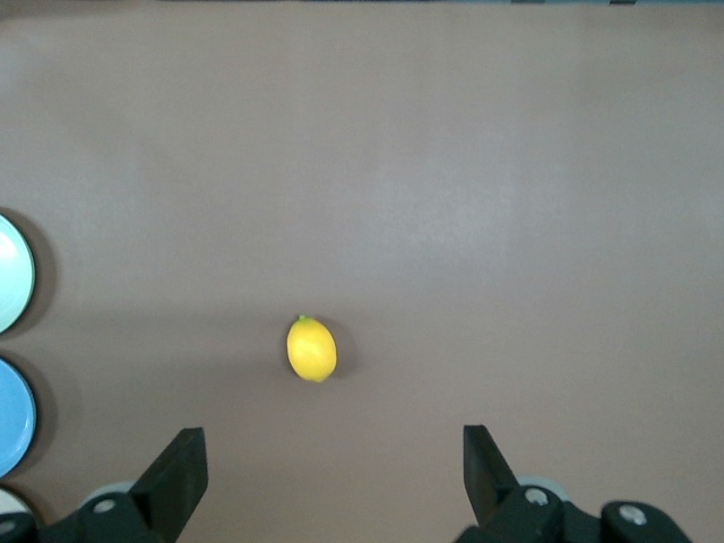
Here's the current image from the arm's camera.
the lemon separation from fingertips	419 mm.
